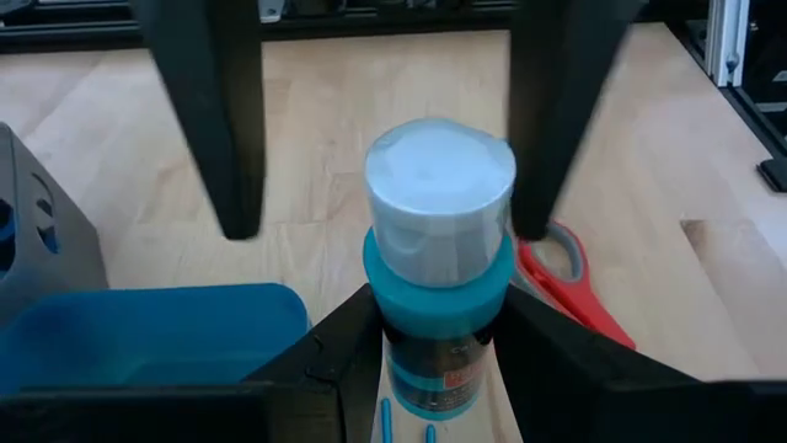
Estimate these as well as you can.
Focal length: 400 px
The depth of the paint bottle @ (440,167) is 6.7 cm.
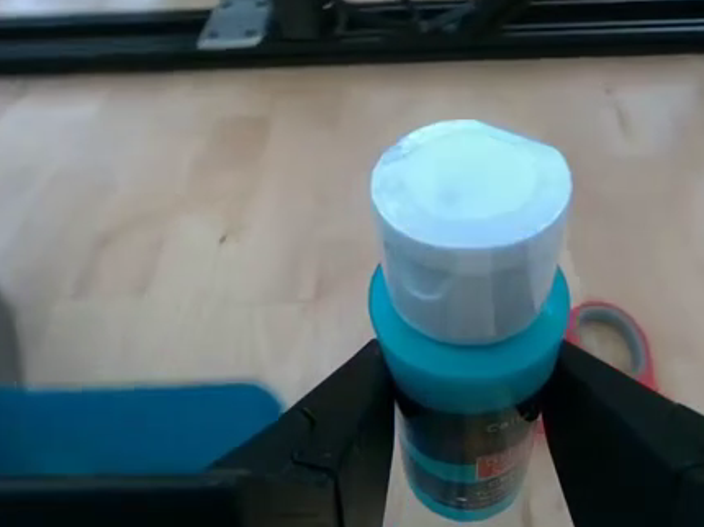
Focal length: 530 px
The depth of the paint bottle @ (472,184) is 6.7 cm.
